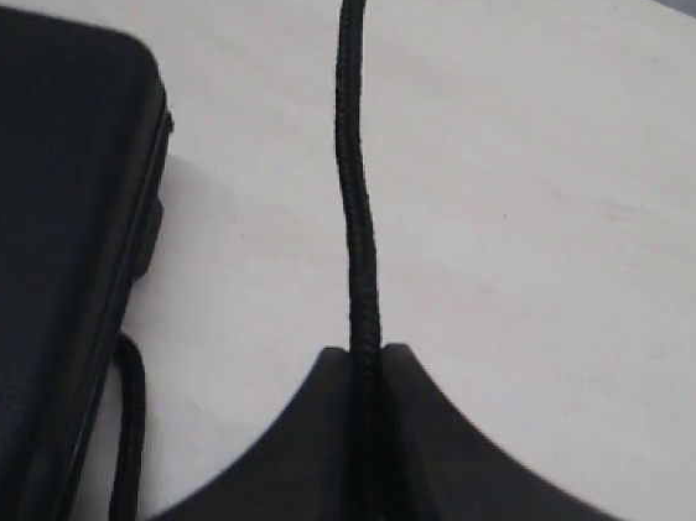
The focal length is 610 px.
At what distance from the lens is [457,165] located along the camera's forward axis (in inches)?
10.59

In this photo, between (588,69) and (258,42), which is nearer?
(258,42)

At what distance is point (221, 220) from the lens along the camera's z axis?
0.750 ft

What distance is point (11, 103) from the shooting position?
16.0 centimetres

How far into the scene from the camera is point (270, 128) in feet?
0.834

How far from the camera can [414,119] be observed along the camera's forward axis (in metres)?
0.275

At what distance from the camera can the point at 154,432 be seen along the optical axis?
19.0 centimetres

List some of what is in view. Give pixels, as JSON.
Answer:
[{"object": "black cord", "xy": [354, 162]}]

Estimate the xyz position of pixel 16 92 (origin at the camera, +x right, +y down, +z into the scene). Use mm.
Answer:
(-88, -45, 161)

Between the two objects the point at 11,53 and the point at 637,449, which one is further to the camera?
the point at 637,449

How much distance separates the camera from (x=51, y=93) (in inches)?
6.43

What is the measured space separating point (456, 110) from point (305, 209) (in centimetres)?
9.5

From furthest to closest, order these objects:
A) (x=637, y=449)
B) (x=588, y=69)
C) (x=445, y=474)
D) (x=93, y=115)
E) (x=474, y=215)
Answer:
(x=588, y=69) → (x=474, y=215) → (x=637, y=449) → (x=93, y=115) → (x=445, y=474)

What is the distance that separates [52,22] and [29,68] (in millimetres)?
18

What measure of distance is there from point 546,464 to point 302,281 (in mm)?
108

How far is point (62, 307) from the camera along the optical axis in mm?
142

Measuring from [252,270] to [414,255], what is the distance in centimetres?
6.5

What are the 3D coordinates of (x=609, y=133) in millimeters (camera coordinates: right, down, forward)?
(128, -63, 301)
